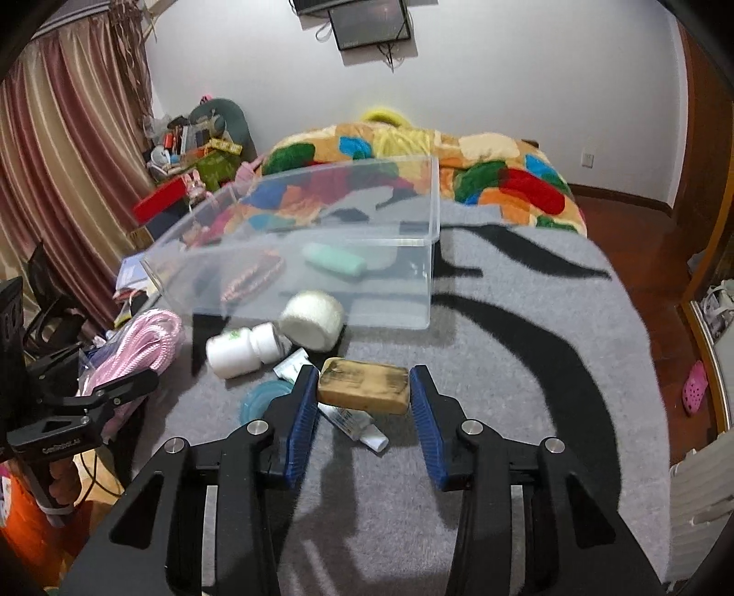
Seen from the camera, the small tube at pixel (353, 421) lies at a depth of 14 cm.
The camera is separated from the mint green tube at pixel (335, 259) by 16 cm.
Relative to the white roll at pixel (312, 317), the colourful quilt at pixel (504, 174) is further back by 37 cm.
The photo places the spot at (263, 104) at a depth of 142 cm.
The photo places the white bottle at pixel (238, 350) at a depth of 17 cm.
